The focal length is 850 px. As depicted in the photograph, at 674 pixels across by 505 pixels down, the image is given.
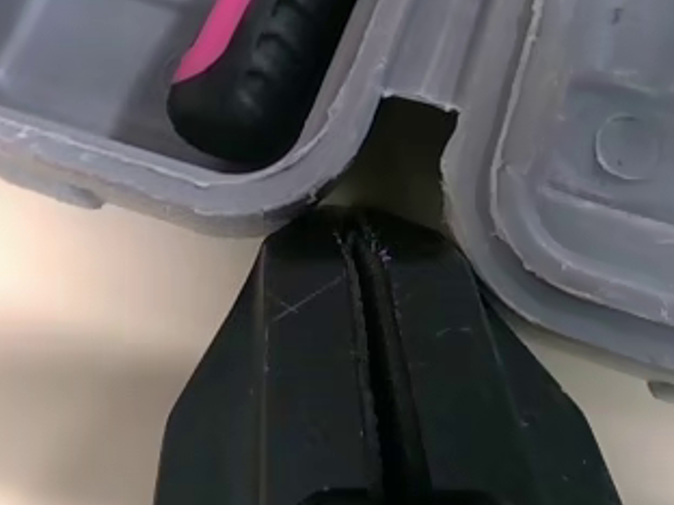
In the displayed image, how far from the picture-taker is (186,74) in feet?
0.286

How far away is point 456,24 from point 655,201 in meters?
0.030

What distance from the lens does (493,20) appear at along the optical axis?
82mm

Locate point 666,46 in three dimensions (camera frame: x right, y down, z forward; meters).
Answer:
(0.037, -0.023, 0.097)

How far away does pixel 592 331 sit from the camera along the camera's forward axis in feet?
0.257

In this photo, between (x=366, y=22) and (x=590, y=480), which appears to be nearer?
(x=590, y=480)

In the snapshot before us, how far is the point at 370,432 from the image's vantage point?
0.203 feet

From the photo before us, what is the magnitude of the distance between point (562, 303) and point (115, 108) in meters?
0.054

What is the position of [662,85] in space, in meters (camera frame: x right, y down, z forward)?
(0.036, -0.019, 0.096)

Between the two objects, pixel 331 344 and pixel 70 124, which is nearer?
pixel 331 344

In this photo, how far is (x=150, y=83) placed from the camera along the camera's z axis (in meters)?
0.097

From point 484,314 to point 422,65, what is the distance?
2.5cm

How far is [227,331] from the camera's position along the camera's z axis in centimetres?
7.2

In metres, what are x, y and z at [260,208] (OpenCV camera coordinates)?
(-0.007, -0.004, 0.079)

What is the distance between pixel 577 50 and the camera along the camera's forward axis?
0.317ft

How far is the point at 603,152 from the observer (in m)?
0.094

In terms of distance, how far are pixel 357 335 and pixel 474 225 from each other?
16 mm

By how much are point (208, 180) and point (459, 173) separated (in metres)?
0.023

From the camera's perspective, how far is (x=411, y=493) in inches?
2.36

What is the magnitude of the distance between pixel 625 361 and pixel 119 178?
5.0 cm

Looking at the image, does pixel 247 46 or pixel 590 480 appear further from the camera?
pixel 247 46
